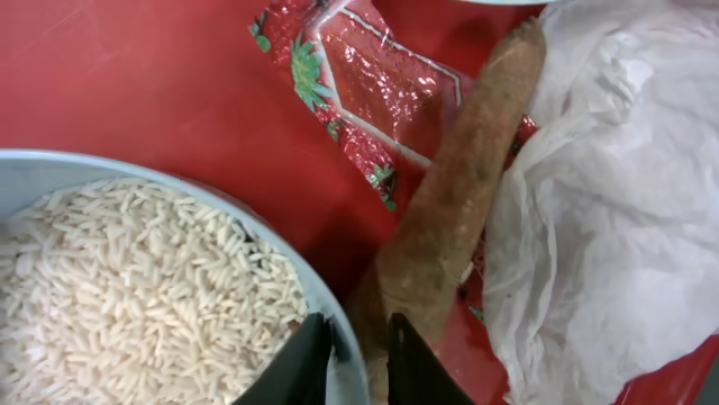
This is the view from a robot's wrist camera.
Estimate how far from the lens the brown stick at (451, 214) is. -> 10.4 centimeters
Estimate how far from the lens the white napkin at (608, 203) is. -> 10.9 centimeters
Estimate how far from the lens the red wrapper at (360, 78) is. -> 10.2 centimeters
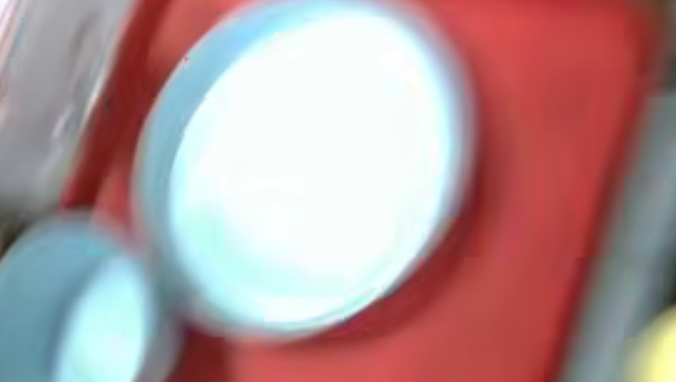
Estimate how far from the lens pixel (385, 98) is. -> 42.5 centimeters
Estimate how far from the lens pixel (350, 215) is. -> 41.7 centimeters
Estimate how far from the lens pixel (567, 141) is. -> 38.6 centimeters
